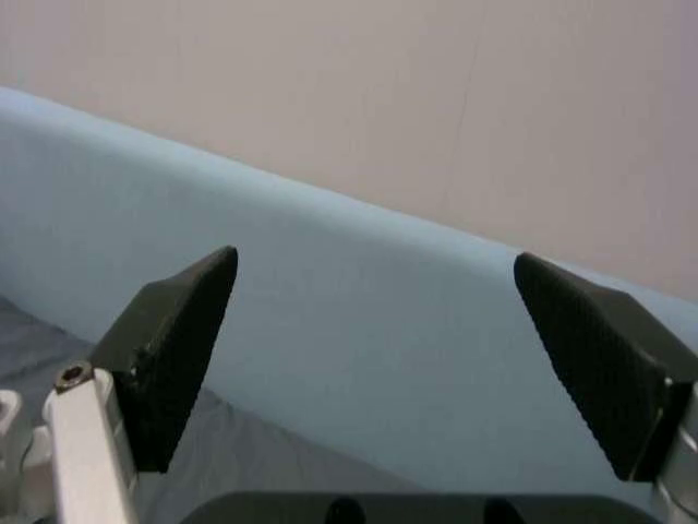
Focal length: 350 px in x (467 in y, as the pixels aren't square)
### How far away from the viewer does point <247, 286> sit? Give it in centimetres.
72.6 cm

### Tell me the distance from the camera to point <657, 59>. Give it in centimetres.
63.4 cm

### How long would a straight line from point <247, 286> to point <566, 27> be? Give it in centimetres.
71.1 cm

